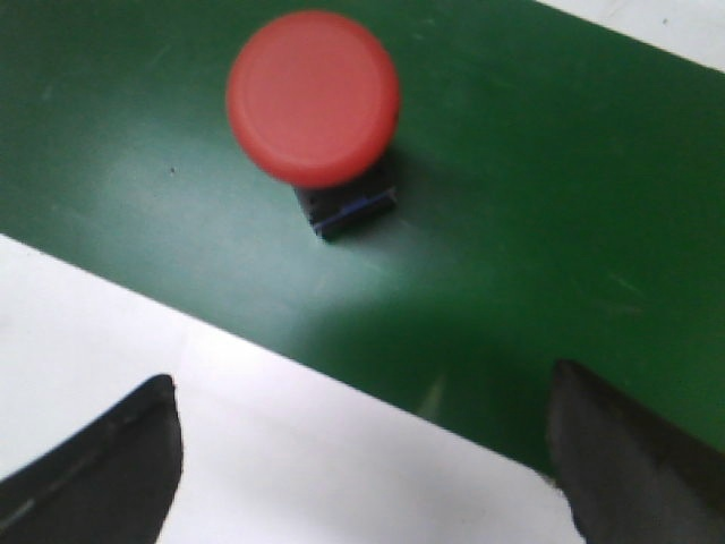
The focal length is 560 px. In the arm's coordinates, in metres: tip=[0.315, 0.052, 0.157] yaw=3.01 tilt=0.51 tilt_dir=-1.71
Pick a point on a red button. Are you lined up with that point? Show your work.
Red button: pixel (313, 93)
Going straight down, the gripper lands at: (371, 386)
Gap right in the picture ≈ -0.010 m
Gap up in the picture ≈ 0.063 m
Picture right, in the arm's axes = (cos(yaw), sin(yaw)) = (cos(3.01), sin(3.01)) = (-0.991, 0.131)
Picture up, in the arm's axes = (-sin(yaw), cos(yaw)) = (-0.131, -0.991)
Move = gap right × picture right + gap up × picture up = -0.010 × (-0.991, 0.131) + 0.063 × (-0.131, -0.991) = (0.002, -0.064) m
Goal = tip + move = (0.315, 0.052) + (0.002, -0.064) = (0.317, -0.012) m
Length of the move = √(0.002² + (-0.064)²) = 0.064 m
Lined up (within 0.02 m)? 0.064 ≥ 0.02, so no
